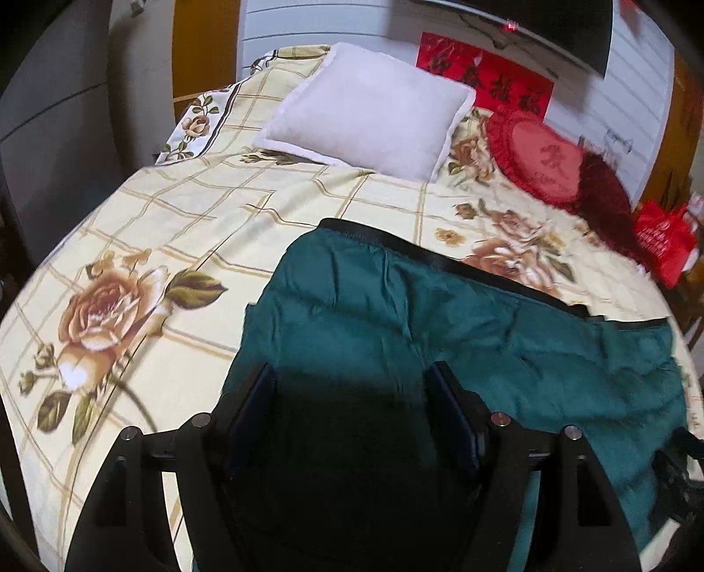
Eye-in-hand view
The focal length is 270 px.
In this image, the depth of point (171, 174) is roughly 39.1cm.
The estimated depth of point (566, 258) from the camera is 37.3cm.
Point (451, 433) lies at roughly 8.1cm from the camera.
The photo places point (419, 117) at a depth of 47.0cm.
